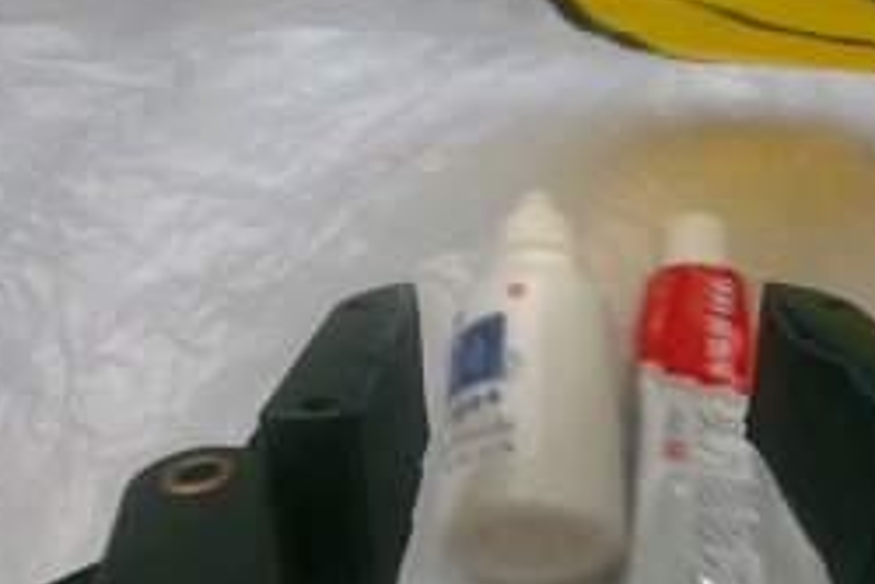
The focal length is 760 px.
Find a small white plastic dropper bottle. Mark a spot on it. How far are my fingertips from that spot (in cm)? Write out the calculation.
Where the fingertips would meet: at (584, 363), depth: about 10.8 cm
Small white plastic dropper bottle: at (530, 522), depth: about 12.3 cm
Forward = object depth - fingertip depth = 12.3 - 10.8 = 1.5 cm
Right of the fingertips: about -0.8 cm
Down from the fingertips: about 2.5 cm
Total distance = sqrt(forward^2 + right^2 + down^2) = sqrt(1.5^2 + (-0.8)^2 + 2.5^2) = 3.0 cm
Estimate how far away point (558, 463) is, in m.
0.124
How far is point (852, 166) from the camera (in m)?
0.197
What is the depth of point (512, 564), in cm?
13.0
